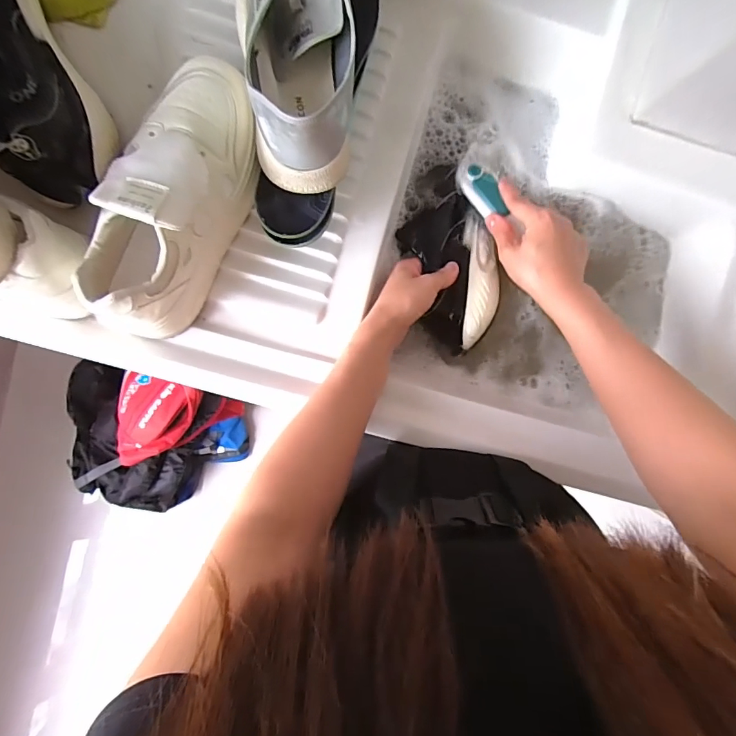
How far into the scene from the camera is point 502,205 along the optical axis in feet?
1.665

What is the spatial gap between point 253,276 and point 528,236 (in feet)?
0.967

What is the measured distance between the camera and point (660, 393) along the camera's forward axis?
1.170ft

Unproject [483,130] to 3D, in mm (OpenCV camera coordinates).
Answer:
(134, -276, 508)

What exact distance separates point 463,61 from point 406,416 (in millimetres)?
415

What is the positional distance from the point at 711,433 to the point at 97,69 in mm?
645

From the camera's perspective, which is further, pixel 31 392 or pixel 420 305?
pixel 31 392

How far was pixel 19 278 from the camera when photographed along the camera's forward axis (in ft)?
1.232

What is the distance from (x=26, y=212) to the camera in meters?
0.361

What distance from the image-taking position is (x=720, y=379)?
465 mm

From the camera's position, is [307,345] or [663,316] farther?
[663,316]

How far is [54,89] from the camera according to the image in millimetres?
374

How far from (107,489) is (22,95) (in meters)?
1.161

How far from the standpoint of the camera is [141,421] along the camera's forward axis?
1101 millimetres

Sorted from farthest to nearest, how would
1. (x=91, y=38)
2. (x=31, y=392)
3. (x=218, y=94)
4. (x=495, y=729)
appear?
(x=31, y=392) → (x=91, y=38) → (x=218, y=94) → (x=495, y=729)

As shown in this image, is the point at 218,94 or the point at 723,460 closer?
the point at 723,460

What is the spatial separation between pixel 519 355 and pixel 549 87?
1.036ft

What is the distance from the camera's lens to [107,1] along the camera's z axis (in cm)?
43.5

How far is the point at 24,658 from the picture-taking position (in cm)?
185.9

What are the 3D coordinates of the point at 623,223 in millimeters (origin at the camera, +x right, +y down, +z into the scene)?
(302, -170, 517)

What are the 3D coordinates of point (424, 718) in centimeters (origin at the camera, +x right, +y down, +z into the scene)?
(1.9, 11.6, 14.5)

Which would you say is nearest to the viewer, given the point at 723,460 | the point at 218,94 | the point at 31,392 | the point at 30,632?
the point at 723,460

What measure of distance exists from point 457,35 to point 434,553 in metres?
0.533
